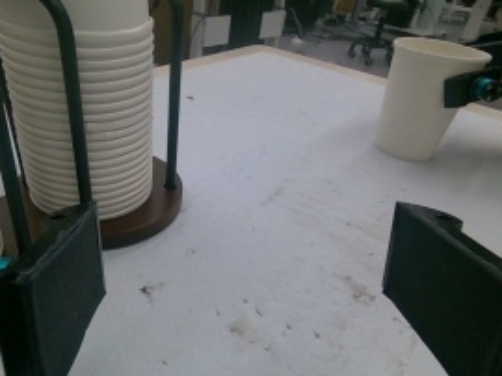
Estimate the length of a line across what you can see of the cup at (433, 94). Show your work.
Real size: about 10.5 cm
Endpoints: (421, 160), (443, 41)
Size in the image = sqrt((443 - 421)^2 + (160 - 41)^2) = 121 px
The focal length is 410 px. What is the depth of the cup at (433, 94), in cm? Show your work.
Depth = focal length * real size / size in the image = 410 * 10.5 / 121 = 35.6 cm
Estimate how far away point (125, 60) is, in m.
0.191
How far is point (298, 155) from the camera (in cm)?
35.2
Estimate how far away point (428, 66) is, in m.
0.314
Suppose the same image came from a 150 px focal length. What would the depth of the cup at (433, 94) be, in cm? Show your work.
Depth = focal length * real size / size in the image = 150 * 10.5 / 121 = 13.0 cm
